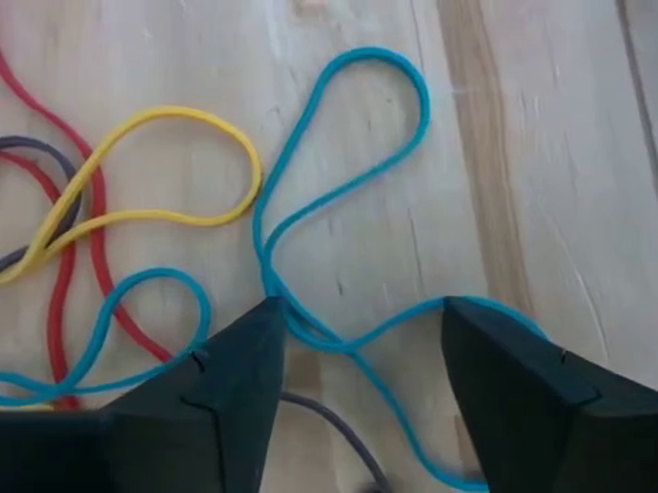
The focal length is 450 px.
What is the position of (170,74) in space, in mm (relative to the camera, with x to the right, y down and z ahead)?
(-39, -42, 110)

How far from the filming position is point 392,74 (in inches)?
4.19

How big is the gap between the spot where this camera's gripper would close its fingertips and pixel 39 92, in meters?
0.10

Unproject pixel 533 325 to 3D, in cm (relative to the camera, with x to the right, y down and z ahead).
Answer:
(4.7, 1.8, 10.2)

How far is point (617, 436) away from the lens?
53 mm

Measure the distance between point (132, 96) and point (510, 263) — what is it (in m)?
0.10

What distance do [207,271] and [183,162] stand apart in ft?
0.09

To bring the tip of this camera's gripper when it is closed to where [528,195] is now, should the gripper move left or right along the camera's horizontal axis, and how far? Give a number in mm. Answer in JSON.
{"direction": "right", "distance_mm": 36}

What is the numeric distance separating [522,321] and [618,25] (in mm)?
73

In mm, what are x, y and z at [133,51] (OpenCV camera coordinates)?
(-49, -49, 111)

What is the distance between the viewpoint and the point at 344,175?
0.11m

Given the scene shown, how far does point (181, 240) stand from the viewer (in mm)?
108

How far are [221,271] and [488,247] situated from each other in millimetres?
63

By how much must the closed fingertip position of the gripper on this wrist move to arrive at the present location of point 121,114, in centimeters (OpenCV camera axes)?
(-6.2, -5.1, 0.1)

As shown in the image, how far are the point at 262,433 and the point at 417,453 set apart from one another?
0.129 feet

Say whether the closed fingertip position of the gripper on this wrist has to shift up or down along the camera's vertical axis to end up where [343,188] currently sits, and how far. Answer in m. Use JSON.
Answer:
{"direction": "up", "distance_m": 0.032}

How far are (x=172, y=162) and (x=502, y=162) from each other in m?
0.08

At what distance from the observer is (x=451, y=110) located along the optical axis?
0.345 ft

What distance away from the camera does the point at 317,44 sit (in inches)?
4.24

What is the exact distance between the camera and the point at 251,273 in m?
0.11

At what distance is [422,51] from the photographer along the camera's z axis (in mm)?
106

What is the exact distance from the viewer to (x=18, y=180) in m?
0.11
